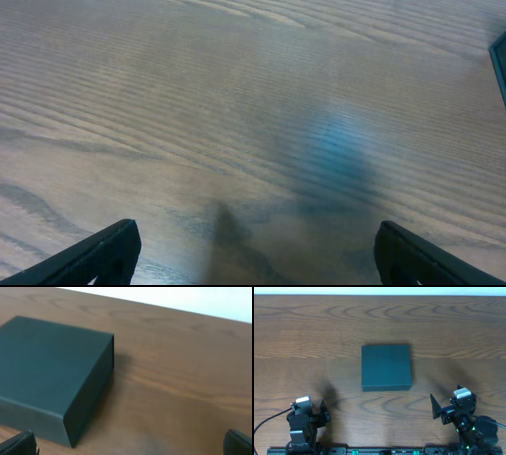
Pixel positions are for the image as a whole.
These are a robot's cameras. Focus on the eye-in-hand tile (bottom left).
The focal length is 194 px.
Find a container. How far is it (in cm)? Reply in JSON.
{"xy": [27, 381], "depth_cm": 25.4}
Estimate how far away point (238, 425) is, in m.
0.315
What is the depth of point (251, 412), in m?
0.336
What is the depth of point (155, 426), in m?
0.309
